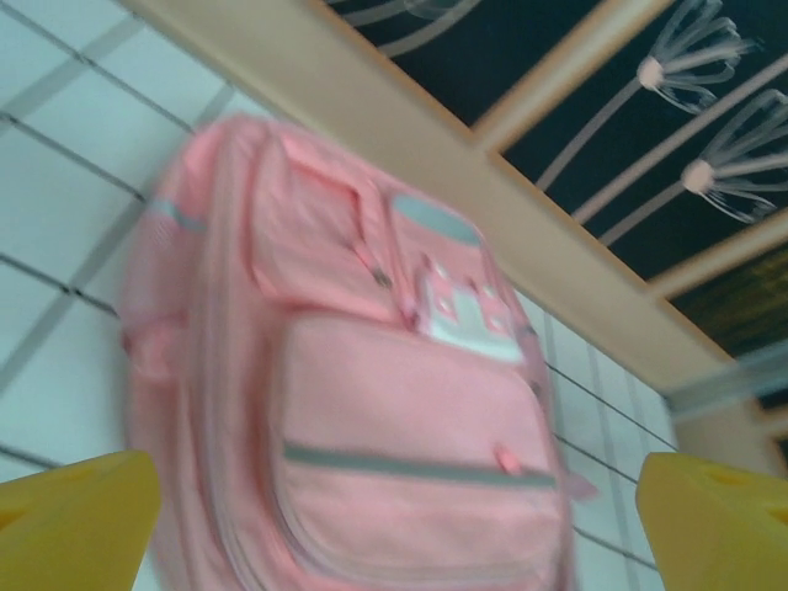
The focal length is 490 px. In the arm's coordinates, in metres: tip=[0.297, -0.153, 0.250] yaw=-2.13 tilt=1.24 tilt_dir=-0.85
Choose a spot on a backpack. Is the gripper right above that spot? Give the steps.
Backpack: pixel (394, 406)
Going straight down, the gripper lands: below the picture
Offset right in the picture: about 0.112 m
Offset up in the picture: about 0.101 m
Picture right, in the arm's axes = (cos(yaw), sin(yaw)) = (cos(-2.13), sin(-2.13)) = (-0.531, -0.848)
Picture up, in the arm's axes = (-sin(yaw), cos(yaw)) = (0.848, -0.531)
Move = offset right * picture right + offset up * picture up = 0.112 * (-0.531, -0.848) + 0.101 * (0.848, -0.531) = (0.026, -0.149) m
Target = tip + move = (0.297, -0.153) + (0.026, -0.149) = (0.323, -0.302) m
Length of the move = sqrt(0.026^2 + (-0.149)^2) = 0.151 m
Lined up (within 0.02 m)? 0.151 >= 0.02, so no
